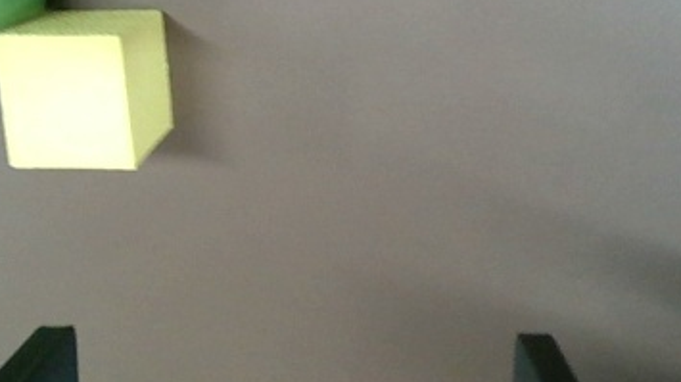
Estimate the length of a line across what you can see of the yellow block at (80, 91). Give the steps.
Actual size ≈ 8.1 cm
Endpoints: (0, 98), (171, 85)
Size in the image = √((171 − 0)² + (98 − 85)²) = 171 px
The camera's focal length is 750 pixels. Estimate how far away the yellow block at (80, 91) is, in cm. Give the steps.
Distance from the camera = focal length × actual size ÷ size in the image = 750 × 8.1 ÷ 171 = 35.5 cm
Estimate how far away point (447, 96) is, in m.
0.379
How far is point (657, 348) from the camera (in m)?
0.411
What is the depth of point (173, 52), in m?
0.386
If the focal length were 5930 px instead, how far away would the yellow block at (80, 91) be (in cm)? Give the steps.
Distance from the camera = focal length × actual size ÷ size in the image = 5930 × 8.1 ÷ 171 = 280.9 cm
